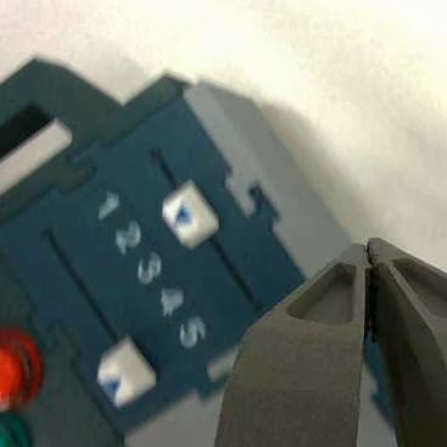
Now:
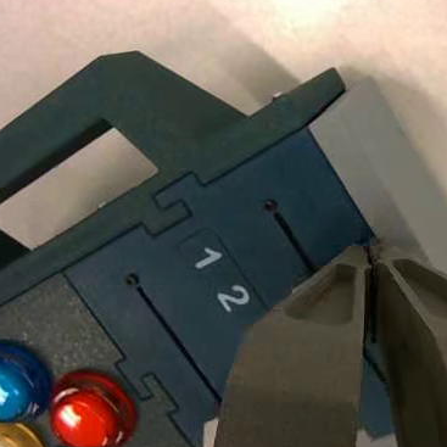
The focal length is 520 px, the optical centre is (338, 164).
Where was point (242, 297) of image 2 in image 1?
[135, 240]
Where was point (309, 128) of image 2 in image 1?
[185, 96]
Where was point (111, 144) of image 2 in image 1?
hidden
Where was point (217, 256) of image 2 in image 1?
[115, 204]
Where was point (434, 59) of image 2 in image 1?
[301, 90]
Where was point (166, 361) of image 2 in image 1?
[71, 307]
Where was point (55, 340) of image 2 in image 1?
out of view
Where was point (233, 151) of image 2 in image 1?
[129, 120]
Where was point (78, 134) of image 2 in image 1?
[13, 118]
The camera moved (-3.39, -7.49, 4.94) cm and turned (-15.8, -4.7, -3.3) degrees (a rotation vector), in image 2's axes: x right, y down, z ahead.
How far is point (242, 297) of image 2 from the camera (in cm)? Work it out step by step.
Match in image 1: (135, 240)
Lens distortion: small
Corrected for the turn = (135, 240) rotated by (15.8, 4.7, 3.3) degrees = (183, 85)
Shift in y = 85 − 297 = -212 px
Pixels from centre = 85 − 164 = -79 px
Depth = (focal length × move down − pixels from centre × move ahead) ÷ shift = (520 × (-7.49) − (-79) × 4.94) ÷ (-212) = (-3894.8 − (-390.26)) ÷ (-212) = -3504.54 ÷ (-212) = 16.5 cm
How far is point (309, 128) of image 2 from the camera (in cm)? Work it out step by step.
Match in image 1: (185, 96)
Lens distortion: small
Corrected for the turn = (185, 96) rotated by (15.8, 4.7, 3.3) degrees = (229, -65)
Shift in y = -65 − 128 = -193 px
Pixels from centre = -65 − 164 = -229 px
Depth = (focal length × move down − pixels from centre × move ahead) ÷ shift = (520 × (-7.49) − (-229) × 4.94) ÷ (-193) = (-3894.8 − (-1131.26)) ÷ (-193) = -2763.54 ÷ (-193) = 14.3 cm
